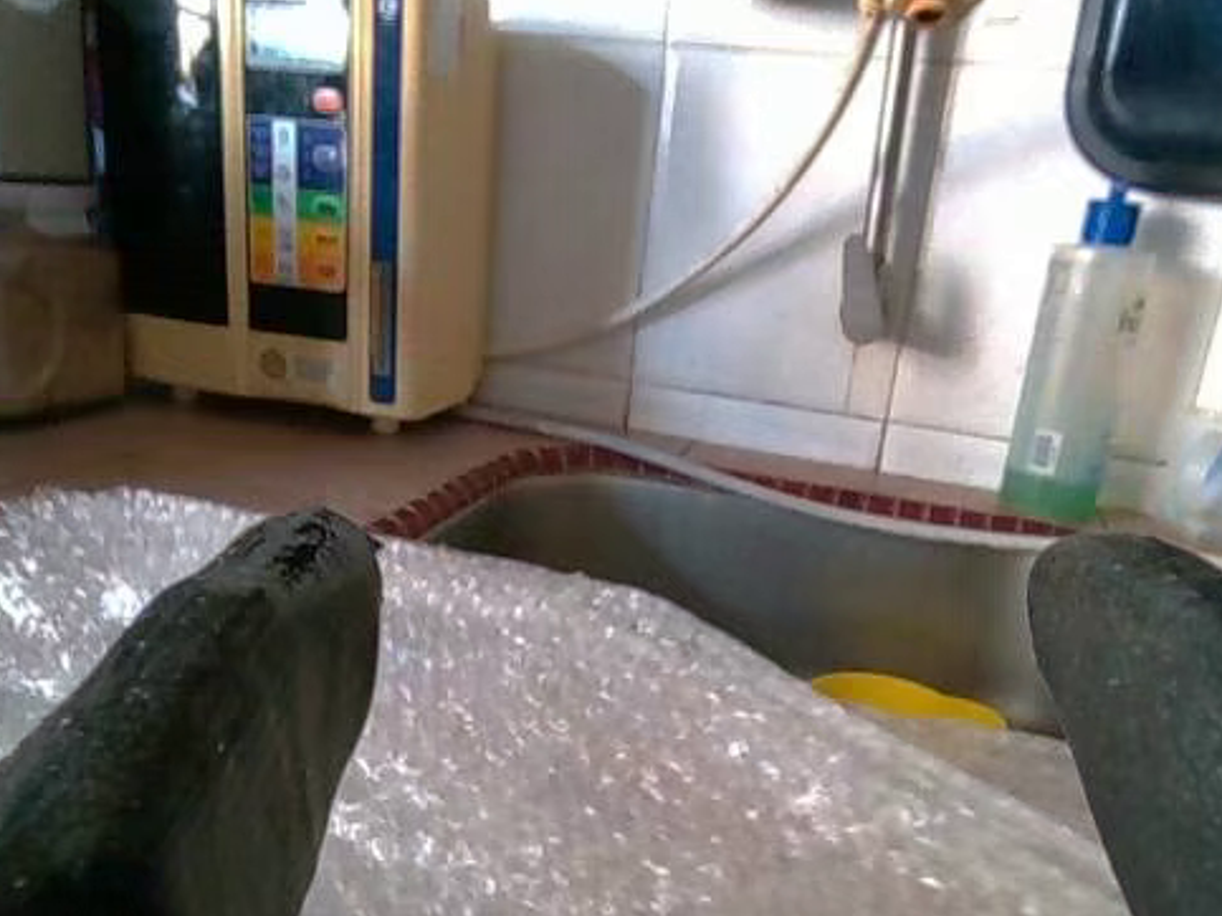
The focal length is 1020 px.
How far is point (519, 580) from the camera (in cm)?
34.4
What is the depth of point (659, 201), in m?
0.726
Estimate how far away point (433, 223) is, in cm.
62.9
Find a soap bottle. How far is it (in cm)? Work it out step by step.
Position in the image: (1066, 393)
Opposite edges: (1042, 516), (1120, 189)
Size in pixels = √((1120 - 1042)² + (516 - 189)²) = 336 px
Physical size ≈ 20.2 cm
Depth = focal length × physical size / size in pixels = 1020 × 20.2 / 336 = 61.3 cm
